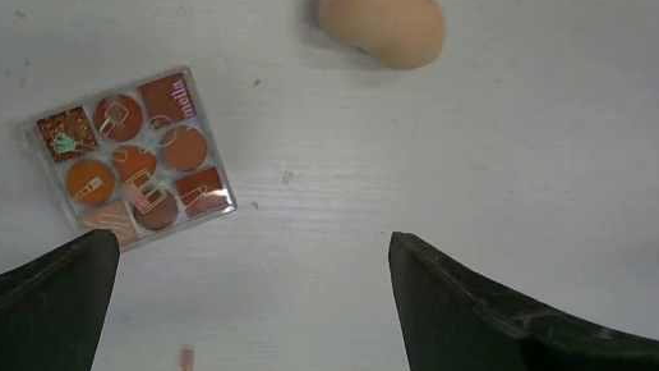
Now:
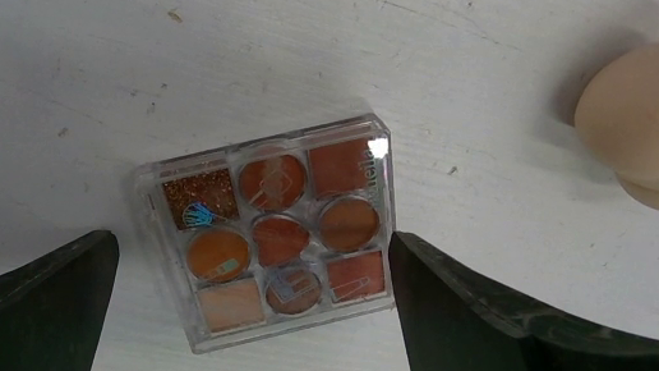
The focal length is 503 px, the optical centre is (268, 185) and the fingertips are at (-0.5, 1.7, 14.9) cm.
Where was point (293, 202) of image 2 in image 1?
[136, 131]
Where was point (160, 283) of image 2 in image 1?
[51, 214]
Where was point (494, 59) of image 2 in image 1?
out of view
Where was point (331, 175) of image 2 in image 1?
[158, 105]
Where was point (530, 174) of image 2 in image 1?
[315, 74]
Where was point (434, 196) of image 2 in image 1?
[248, 108]
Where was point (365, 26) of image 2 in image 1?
out of view
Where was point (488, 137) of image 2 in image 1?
[271, 53]
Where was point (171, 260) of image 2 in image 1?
[56, 193]
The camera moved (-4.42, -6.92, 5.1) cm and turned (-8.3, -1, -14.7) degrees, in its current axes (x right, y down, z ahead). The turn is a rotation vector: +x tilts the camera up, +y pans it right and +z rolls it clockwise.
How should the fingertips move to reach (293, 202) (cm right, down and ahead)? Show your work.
Same point in image 1: (136, 131)
Lens distortion: small
Without the rotation = (136, 131) rotated by (8.3, 1, 14.7) degrees = (169, 25)
Parallax in y = 25 − 202 = -177 px
Pixels from centre = 25 − 185 = -160 px
Depth = (focal length × move down − pixels from centre × move ahead) ÷ parallax = (503 × (-6.92) − (-160) × 5.1) ÷ (-177) = (-3480.76 − (-816)) ÷ (-177) = -2664.76 ÷ (-177) = 15.1 cm
Right of the camera = (x − centre x) × depth ÷ focal length = (293 − 268) × 15.1 ÷ 503 = 0.8 cm
Down from the camera = (y − centre y) × depth ÷ focal length = (202 − 185) × 15.1 ÷ 503 = 0.5 cm
Offset = (right, down, depth) − fingertips = (0.8, 0.5, 15.1) − (-0.5, 1.7, 14.9) = (1.3, -1.2, 0.2) cm
Between the fingers? maybe
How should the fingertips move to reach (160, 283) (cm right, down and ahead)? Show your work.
Same point in image 1: (51, 214)
Lens distortion: small
Without the rotation = (51, 214) rotated by (8.3, 1, 14.7) degrees = (68, 87)
Parallax in y = 87 − 283 = -196 px
Pixels from centre = 87 − 185 = -98 px
Depth = (focal length × move down − pixels from centre × move ahead) ÷ parallax = (503 × (-6.92) − (-98) × 5.1) ÷ (-196) = (-3480.76 − (-499.8)) ÷ (-196) = -2980.96 ÷ (-196) = 15.2 cm
Right of the camera = (x − centre x) × depth ÷ focal length = (160 − 268) × 15.2 ÷ 503 = -3.3 cm
Down from the camera = (y − centre y) × depth ÷ focal length = (283 − 185) × 15.2 ÷ 503 = 3.0 cm
Offset = (right, down, depth) − fingertips = (-3.3, 3.0, 15.2) − (-0.5, 1.7, 14.9) = (-2.8, 1.3, 0.3) cm
Between the fingers? maybe
